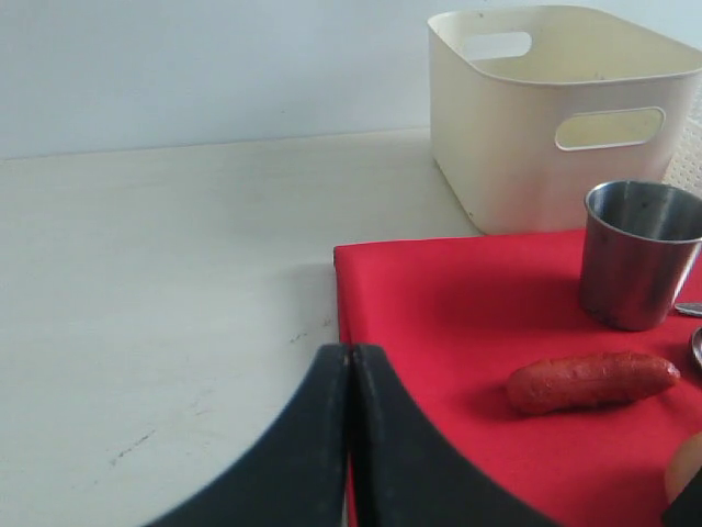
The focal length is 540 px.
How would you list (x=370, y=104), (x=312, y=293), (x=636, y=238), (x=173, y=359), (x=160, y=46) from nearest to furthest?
(x=636, y=238) → (x=173, y=359) → (x=312, y=293) → (x=160, y=46) → (x=370, y=104)

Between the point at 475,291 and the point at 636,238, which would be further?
the point at 475,291

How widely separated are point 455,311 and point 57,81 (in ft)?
1.699

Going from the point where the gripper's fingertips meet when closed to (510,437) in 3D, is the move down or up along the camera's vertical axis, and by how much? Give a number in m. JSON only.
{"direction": "down", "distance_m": 0.080}

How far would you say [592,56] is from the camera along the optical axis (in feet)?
1.894

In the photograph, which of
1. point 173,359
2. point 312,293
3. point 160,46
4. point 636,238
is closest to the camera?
point 636,238

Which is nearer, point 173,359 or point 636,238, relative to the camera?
point 636,238

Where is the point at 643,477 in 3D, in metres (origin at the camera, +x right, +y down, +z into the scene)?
(0.154, 0.124, 0.285)

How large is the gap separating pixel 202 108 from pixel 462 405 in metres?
0.488

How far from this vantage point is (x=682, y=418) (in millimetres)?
314

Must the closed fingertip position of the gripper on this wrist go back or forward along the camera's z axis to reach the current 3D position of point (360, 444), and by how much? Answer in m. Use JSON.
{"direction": "back", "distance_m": 0.028}

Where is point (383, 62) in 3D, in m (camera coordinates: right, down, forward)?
(0.042, -0.216, 0.662)

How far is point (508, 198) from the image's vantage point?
46.7 cm

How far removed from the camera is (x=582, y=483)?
28.3cm

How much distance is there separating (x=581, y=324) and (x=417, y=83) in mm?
404

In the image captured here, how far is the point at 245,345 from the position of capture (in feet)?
1.272

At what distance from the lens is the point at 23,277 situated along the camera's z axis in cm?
46.0

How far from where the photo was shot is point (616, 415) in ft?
1.038

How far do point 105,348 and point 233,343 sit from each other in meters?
0.090

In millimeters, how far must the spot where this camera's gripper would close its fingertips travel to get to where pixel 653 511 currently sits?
235

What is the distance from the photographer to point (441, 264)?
0.440 metres

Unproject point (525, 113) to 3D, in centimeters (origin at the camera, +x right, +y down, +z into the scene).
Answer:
(13.6, -9.6, 41.6)

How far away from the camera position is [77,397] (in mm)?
352

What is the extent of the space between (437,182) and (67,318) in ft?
1.228

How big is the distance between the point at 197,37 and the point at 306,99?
142mm

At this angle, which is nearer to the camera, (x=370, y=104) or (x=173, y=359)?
(x=173, y=359)

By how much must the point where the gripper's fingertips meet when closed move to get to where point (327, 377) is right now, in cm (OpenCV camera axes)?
(-0.6, -0.7, -2.2)
